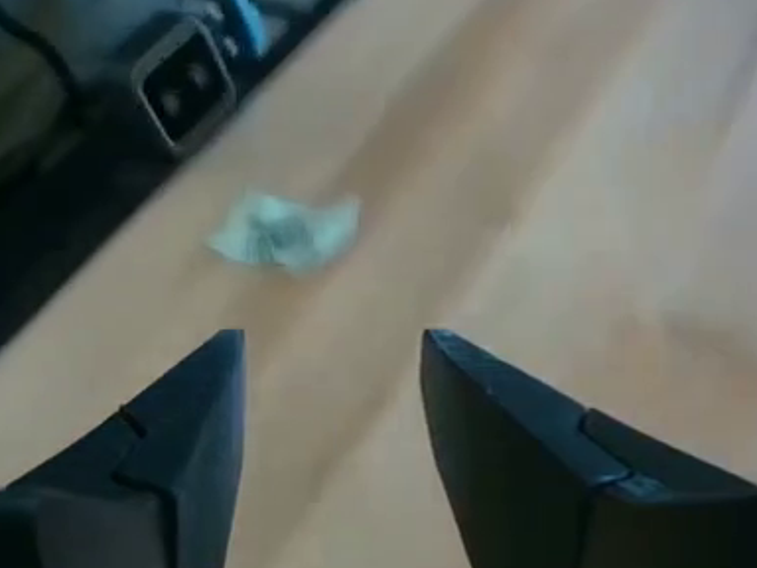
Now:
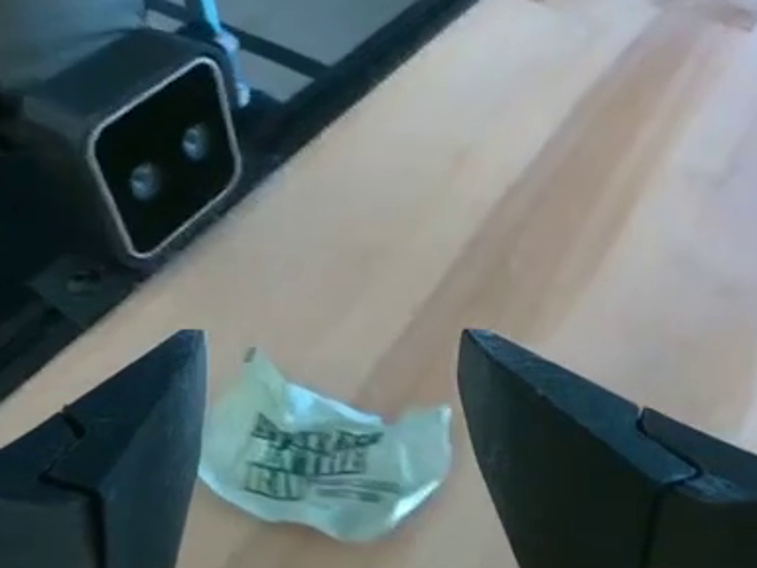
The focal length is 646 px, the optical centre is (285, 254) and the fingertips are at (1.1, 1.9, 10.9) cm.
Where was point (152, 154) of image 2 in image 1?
[171, 83]
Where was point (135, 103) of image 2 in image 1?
[157, 64]
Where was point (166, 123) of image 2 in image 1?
[178, 64]
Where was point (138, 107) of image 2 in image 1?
[160, 65]
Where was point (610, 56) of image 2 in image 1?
out of view
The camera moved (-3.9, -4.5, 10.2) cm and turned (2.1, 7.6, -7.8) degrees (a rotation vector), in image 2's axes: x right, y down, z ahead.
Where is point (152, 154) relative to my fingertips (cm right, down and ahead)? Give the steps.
In image 1: (171, 83)
Lens distortion: small
Corrected for the turn = (171, 83) rotated by (-2.1, -7.6, 7.8) degrees = (105, 83)
Shift in y = 83 - 154 = -71 px
Pixels from centre = 83 - 254 = -171 px
Depth = (focal length * move down - pixels from centre * move ahead) / shift = (646 * (-4.5) - (-171) * 10.2) / (-71) = (-2907 - (-1744.2)) / (-71) = -1162.8 / (-71) = 16.4 cm
Right of the camera = (x - centre x) * depth / focal length = (152 - 285) * 16.4 / 646 = -3.4 cm
Down from the camera = (y - centre y) * depth / focal length = (154 - 254) * 16.4 / 646 = -2.5 cm
From the fingertips = (right, down, depth) - fingertips = (-3.4, -2.5, 16.4) - (1.1, 1.9, 10.9) = (-4.5, -4.4, 5.5) cm
If I closed now, would that point be between the fingertips? no
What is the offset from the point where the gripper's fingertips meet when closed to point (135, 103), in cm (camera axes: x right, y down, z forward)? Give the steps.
In image 1: (157, 64)
Lens distortion: small
Corrected for the turn = (157, 64) rotated by (-2.1, -7.6, 7.8) degrees = (94, 62)
Shift in x = 94 - 135 = -41 px
Pixels from centre = 94 - 285 = -191 px
Depth = (focal length * move right - pixels from centre * move ahead) / shift = (646 * (-3.9) - (-191) * 10.2) / (-41) = (-2519.4 - (-1948.2)) / (-41) = -571.2 / (-41) = 13.9 cm
Right of the camera = (x - centre x) * depth / focal length = (135 - 285) * 13.9 / 646 = -3.2 cm
Down from the camera = (y - centre y) * depth / focal length = (103 - 254) * 13.9 / 646 = -3.2 cm
From the fingertips = (right, down, depth) - fingertips = (-3.2, -3.2, 13.9) - (1.1, 1.9, 10.9) = (-4.3, -5.1, 3.0) cm
If I closed now, would that point be between the fingertips? no
